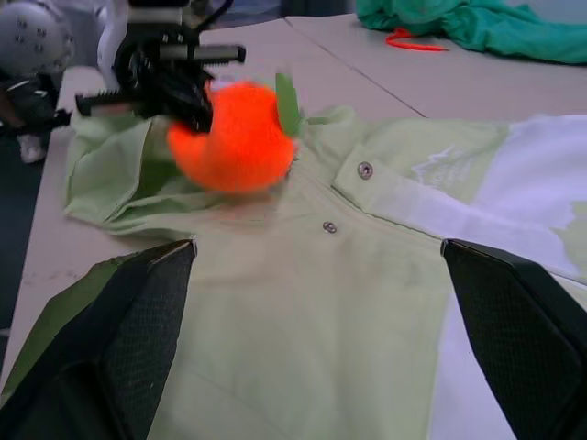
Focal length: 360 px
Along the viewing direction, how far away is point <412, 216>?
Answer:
I'd say 26.5 cm.
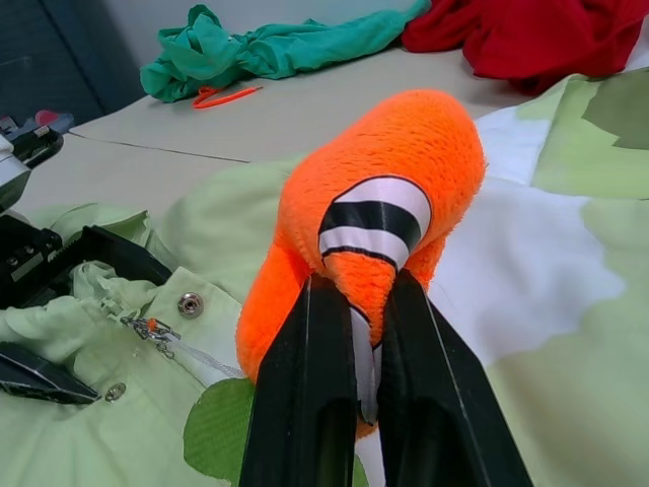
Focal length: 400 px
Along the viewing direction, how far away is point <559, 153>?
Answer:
I'd say 25.4 cm.
